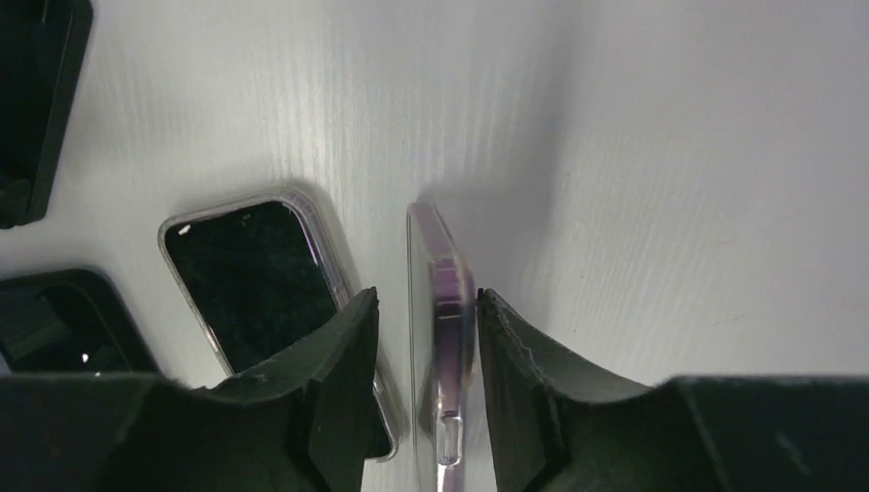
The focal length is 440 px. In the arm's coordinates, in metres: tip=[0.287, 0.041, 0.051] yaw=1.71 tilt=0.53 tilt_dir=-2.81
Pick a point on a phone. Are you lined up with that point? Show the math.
Phone: pixel (248, 255)
Going straight down, the gripper lands at: (427, 297)
Gap right in the image: about -0.085 m
Gap up in the image: about -0.005 m, ignoring height (the point only appears above the landing spot because of the viewpoint)
Image right, in the arm's axes = (cos(yaw), sin(yaw)) = (cos(1.71), sin(1.71)) = (-0.139, 0.990)
Image up, in the arm's axes = (-sin(yaw), cos(yaw)) = (-0.990, -0.139)
Move = gap right * image right + gap up * image up = -0.085 * (-0.139, 0.990) + (-0.005) * (-0.990, -0.139) = (0.017, -0.083) m
New position = tip + move = (0.287, 0.041) + (0.017, -0.083) = (0.304, -0.042) m
Distance to move = sqrt(0.017^2 + (-0.083)^2) = 0.085 m
Lined up (within 0.02 m)? 0.085 >= 0.02, so no
